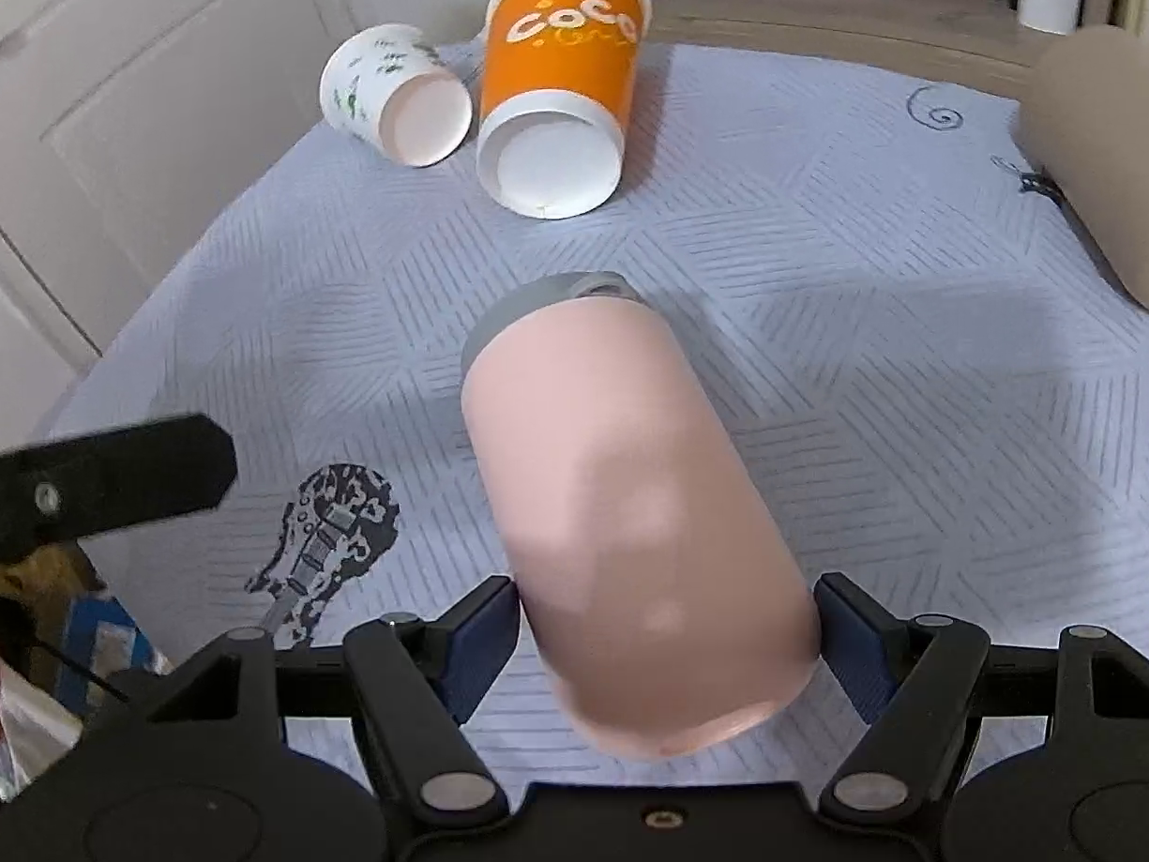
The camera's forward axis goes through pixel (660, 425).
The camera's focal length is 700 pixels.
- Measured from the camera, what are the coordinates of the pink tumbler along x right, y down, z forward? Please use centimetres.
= (0.1, 2.8, 11.9)
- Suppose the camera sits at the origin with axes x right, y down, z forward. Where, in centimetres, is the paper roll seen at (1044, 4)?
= (36.9, -40.9, 49.9)
